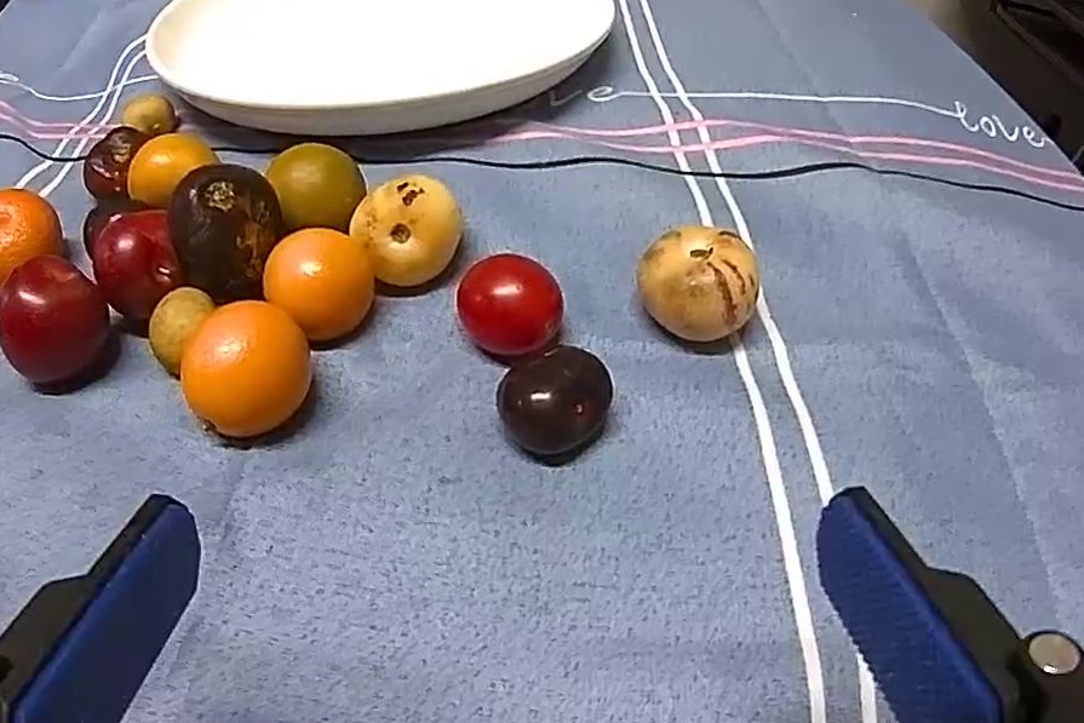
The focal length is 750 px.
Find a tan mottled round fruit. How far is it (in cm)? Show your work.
Pixel: (699, 285)
Edge pixels: (637, 283), (758, 283)
Size in the image = 758 - 637 = 121 px
Actual size ~ 3.8 cm
Distance from the camera = focal length * actual size / size in the image = 750 * 3.8 / 121 = 23.6 cm
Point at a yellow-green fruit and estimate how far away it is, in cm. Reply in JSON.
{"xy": [181, 311], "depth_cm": 21.5}
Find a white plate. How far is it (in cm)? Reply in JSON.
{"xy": [370, 33], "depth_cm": 40.9}
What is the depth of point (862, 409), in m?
0.207
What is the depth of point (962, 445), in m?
0.194
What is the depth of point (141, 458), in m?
0.193
